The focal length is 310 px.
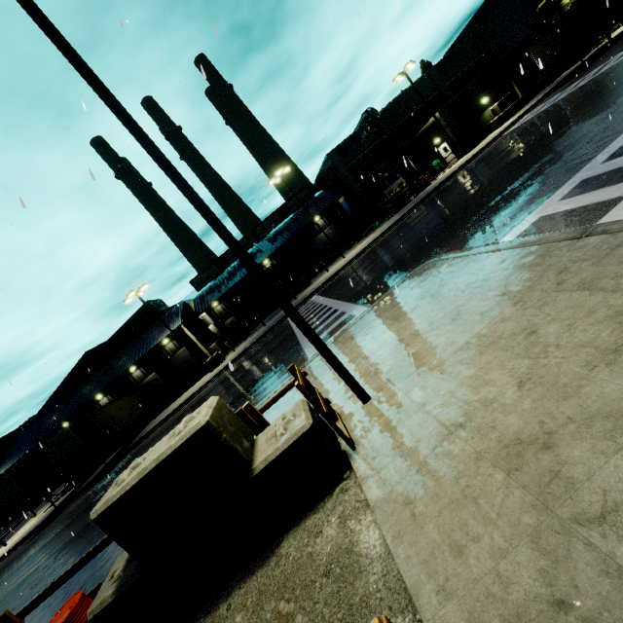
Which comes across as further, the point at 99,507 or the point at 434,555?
the point at 99,507

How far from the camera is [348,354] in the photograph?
7.91 m

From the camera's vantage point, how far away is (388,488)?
352cm

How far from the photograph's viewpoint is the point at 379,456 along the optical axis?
4.06 m

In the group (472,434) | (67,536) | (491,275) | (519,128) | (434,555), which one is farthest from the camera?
(519,128)

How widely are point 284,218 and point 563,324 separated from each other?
151ft

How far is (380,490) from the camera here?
359 cm

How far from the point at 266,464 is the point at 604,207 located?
740 cm

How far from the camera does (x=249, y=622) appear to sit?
3.52 m

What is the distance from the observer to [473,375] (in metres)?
4.08

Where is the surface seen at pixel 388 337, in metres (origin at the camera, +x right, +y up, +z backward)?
(1.74, -0.58, -7.02)

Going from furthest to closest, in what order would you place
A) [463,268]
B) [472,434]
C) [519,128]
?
[519,128] → [463,268] → [472,434]

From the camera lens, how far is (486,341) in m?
4.48

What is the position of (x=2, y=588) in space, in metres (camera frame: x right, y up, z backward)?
(-15.12, -13.54, -15.23)

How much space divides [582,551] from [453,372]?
2.52 metres

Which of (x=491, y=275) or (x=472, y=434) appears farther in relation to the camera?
(x=491, y=275)

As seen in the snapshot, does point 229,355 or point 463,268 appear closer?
point 463,268

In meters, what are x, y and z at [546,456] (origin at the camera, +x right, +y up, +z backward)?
(1.99, -1.23, -2.64)

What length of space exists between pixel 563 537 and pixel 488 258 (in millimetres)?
5810

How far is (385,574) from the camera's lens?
9.55 ft

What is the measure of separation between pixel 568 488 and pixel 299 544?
3112mm

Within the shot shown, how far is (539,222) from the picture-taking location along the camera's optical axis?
717cm

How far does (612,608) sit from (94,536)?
1507cm
